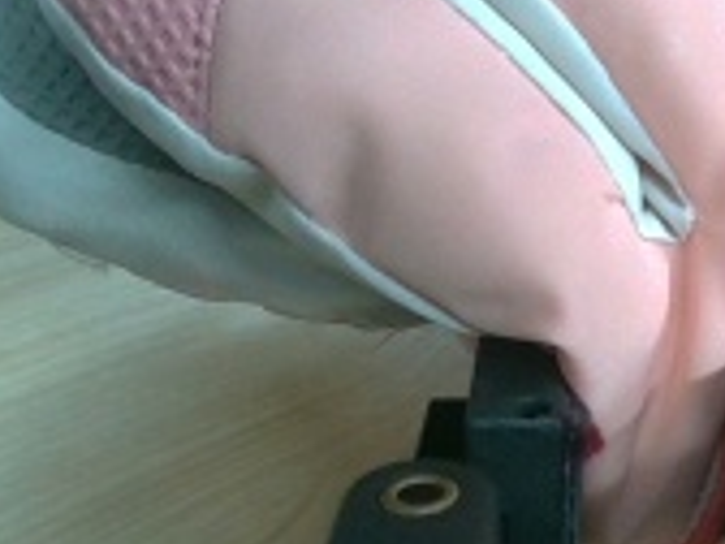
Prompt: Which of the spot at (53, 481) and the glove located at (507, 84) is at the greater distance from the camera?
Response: the spot at (53, 481)

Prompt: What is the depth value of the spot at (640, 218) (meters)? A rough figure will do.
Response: 0.08 meters

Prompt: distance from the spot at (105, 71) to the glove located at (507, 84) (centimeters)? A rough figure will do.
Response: 3 centimeters

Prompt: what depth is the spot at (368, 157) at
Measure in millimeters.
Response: 76 millimeters

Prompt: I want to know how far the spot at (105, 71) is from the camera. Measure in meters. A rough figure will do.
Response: 0.08 meters

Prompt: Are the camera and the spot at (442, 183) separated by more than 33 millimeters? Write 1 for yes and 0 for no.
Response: 1

